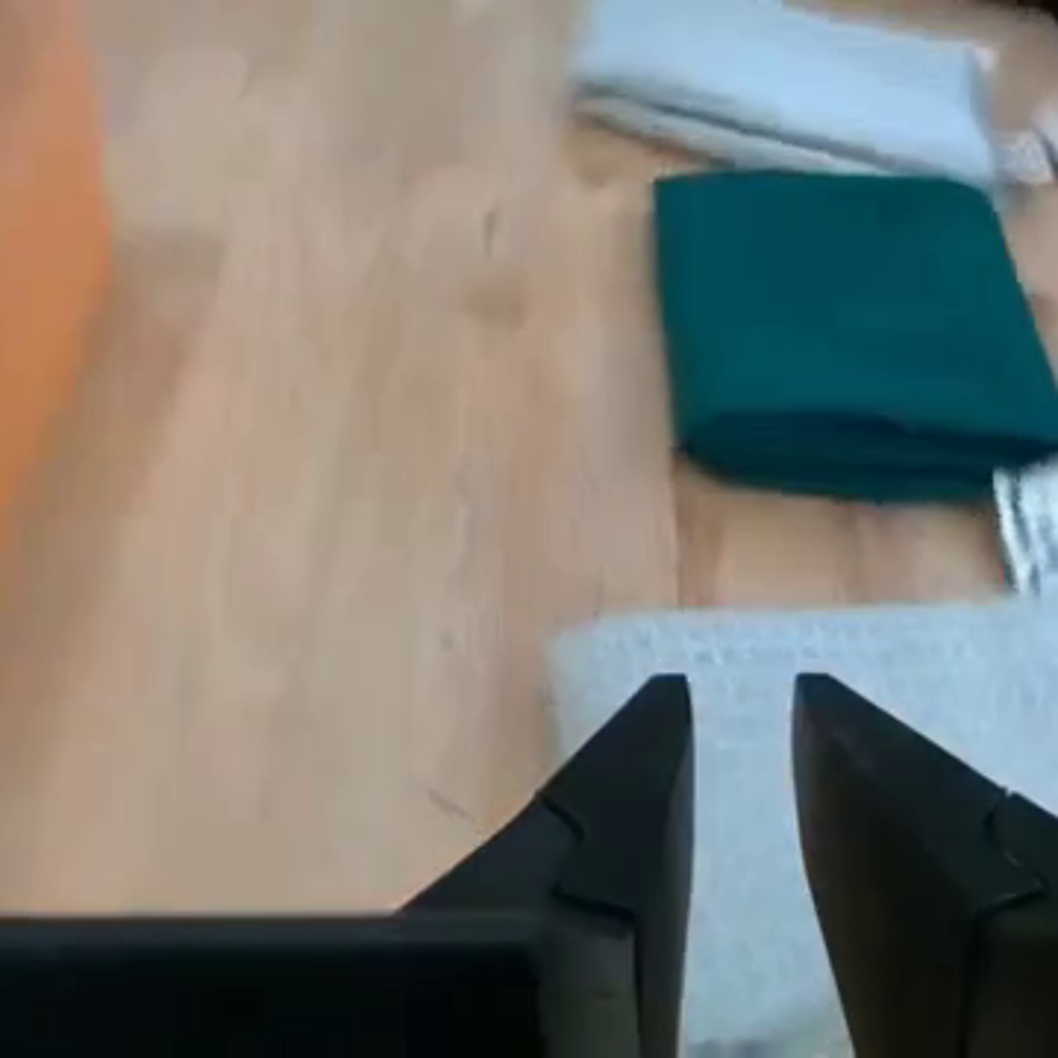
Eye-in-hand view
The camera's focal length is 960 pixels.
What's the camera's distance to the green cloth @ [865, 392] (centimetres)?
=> It's about 26.7 cm away.
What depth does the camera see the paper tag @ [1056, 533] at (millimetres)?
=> Maybe 283 mm.
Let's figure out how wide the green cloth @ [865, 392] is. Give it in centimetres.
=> roughly 11.7 cm
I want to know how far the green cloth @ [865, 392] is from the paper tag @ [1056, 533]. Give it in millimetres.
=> Approximately 74 mm.
